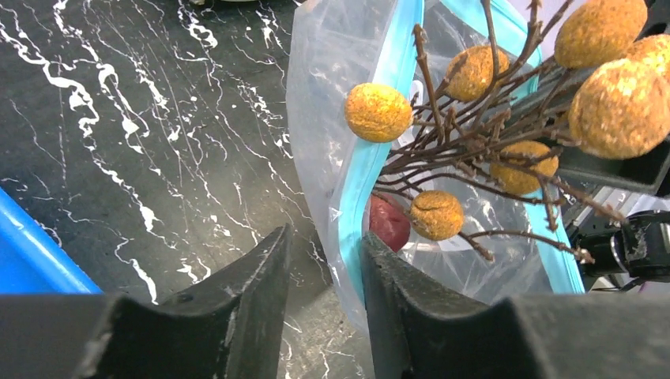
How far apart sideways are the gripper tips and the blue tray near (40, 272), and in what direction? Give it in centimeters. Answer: 18.9 centimeters to the left
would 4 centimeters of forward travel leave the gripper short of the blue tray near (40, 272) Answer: No
